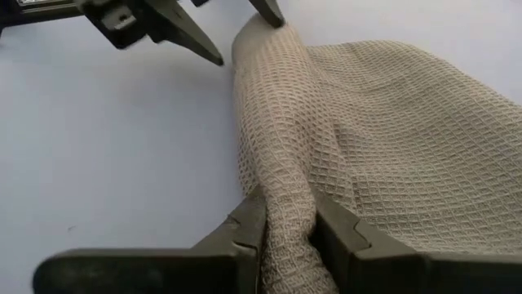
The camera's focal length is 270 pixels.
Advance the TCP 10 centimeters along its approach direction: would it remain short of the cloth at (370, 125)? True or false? False.
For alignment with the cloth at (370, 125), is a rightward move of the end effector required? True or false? True.
